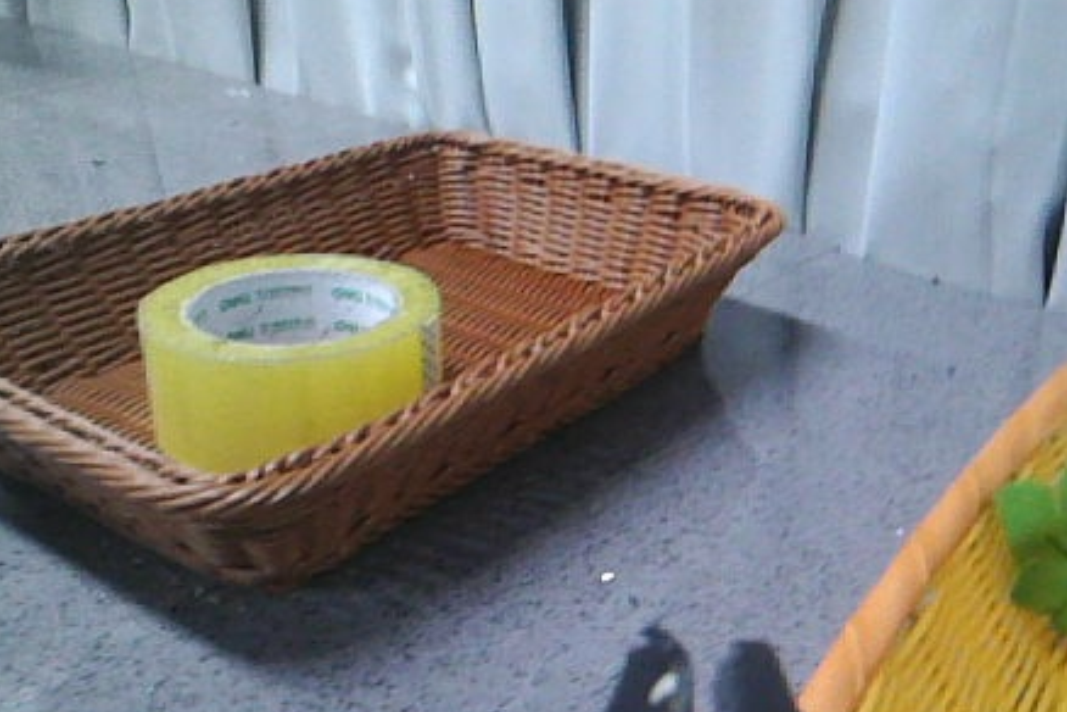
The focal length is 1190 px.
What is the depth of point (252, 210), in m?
0.576
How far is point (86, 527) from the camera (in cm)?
42.8
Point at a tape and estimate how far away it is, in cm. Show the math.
Location: (274, 354)
Edge pixels: (146, 378), (438, 337)
Size in the image = sqrt((438 - 146)**2 + (378 - 337)**2) = 295 px
True size ~ 10.2 cm
Distance = focal length * true size / size in the image = 1190 * 10.2 / 295 = 41.1 cm
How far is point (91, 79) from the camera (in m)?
0.997
